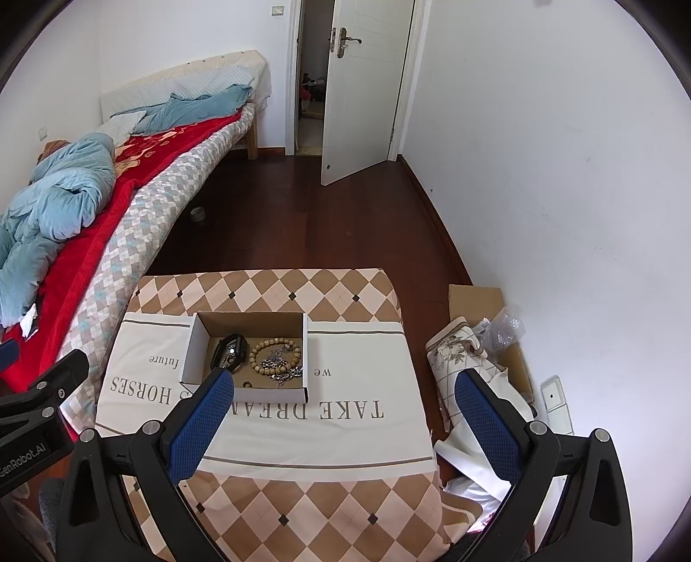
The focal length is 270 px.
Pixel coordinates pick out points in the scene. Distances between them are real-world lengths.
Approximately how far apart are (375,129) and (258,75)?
976 mm

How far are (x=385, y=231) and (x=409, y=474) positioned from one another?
4.192 feet

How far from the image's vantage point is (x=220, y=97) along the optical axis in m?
1.283

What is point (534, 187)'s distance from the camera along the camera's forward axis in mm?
677

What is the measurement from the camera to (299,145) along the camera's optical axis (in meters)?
2.208

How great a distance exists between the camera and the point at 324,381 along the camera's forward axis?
0.407m

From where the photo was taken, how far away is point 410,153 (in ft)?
5.999

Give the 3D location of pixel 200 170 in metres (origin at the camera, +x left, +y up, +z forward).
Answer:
(0.597, 0.514, 0.908)

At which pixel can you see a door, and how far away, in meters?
[363, 87], 1.323 meters

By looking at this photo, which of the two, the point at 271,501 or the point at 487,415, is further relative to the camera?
the point at 271,501

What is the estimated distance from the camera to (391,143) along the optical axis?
1.969 m

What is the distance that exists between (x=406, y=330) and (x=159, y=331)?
0.868m

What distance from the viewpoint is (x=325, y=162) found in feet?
5.076

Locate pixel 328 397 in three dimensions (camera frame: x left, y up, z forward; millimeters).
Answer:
(24, -160, 389)

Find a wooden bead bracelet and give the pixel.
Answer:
(274,356)

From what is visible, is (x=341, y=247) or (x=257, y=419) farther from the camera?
(x=341, y=247)

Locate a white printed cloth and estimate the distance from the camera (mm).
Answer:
(359, 359), 438 mm

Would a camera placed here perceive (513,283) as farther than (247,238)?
No

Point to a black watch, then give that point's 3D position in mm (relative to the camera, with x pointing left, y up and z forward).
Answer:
(229, 349), at (194, -94, 417)

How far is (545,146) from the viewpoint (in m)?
0.580

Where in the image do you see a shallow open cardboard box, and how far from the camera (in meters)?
[190,350], 0.346 meters

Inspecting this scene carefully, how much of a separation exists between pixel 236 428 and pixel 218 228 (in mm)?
1257
